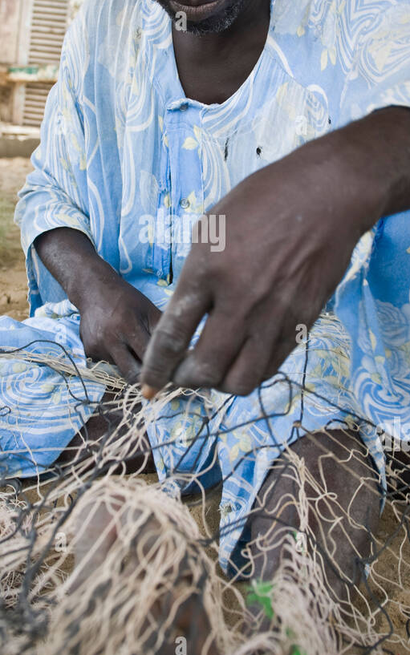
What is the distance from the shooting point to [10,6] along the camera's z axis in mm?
14658

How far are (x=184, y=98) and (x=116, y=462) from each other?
982mm

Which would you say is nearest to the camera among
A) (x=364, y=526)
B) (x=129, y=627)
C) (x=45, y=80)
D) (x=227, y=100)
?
(x=129, y=627)

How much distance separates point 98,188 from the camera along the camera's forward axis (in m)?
2.19

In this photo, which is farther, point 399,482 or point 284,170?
point 399,482

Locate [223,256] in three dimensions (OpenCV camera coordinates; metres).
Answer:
(0.02, -0.09, 0.97)

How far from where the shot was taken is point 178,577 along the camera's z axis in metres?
1.12

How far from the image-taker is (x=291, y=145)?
72.8 inches

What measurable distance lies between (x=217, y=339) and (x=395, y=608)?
3.32 feet

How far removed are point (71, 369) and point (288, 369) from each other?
0.62 metres

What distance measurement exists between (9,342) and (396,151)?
4.54 ft

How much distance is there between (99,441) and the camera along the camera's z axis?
163 cm

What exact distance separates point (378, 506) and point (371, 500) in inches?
1.4

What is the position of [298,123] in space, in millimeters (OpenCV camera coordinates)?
(234, -512, 1844)

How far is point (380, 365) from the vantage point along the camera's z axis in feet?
5.83

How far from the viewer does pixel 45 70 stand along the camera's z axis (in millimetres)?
14726

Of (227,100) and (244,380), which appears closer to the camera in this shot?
(244,380)

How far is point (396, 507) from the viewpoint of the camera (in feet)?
7.04

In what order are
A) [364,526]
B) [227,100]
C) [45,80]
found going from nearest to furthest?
[364,526] < [227,100] < [45,80]

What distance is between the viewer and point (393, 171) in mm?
1081

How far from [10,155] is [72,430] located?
24.1 feet

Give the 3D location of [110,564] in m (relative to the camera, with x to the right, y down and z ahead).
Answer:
(-0.14, 0.34, 1.09)

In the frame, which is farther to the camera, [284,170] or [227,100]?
[227,100]
